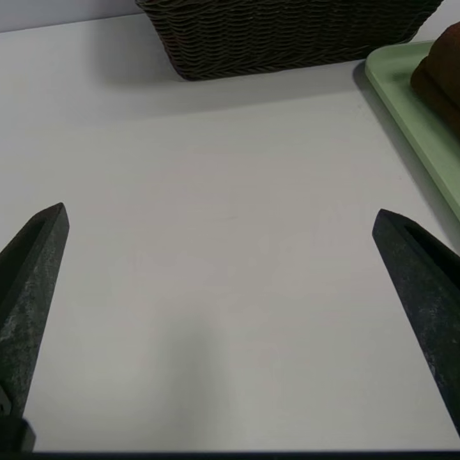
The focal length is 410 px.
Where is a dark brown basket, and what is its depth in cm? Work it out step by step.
Position in the image: (229, 37)
Opposite edges: (161, 39), (409, 39)
Size in the image = 409 − 161 = 248 px
Physical size ≈ 23.2 cm
Distance = focal length × physical size / size in the image = 410 × 23.2 / 248 = 38.4 cm
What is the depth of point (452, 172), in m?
0.297
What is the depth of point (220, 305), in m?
0.256
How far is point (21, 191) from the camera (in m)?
0.334
